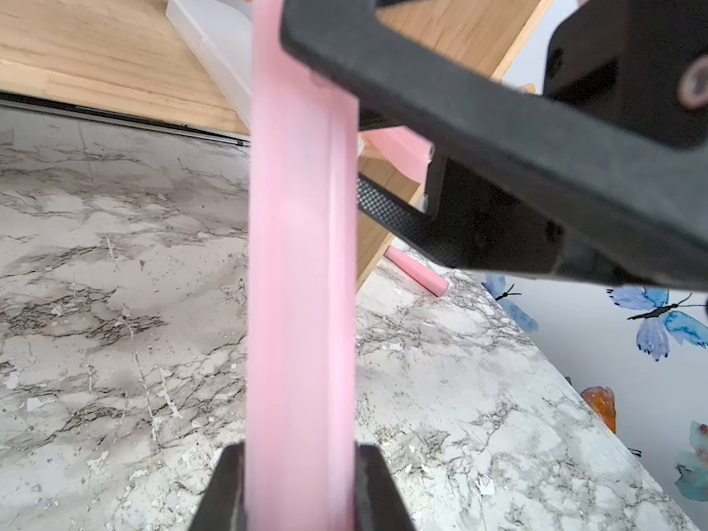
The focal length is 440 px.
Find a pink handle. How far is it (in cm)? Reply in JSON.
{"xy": [304, 160], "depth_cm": 7.8}
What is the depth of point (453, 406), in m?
0.491
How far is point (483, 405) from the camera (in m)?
0.516
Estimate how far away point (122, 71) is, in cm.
25.0
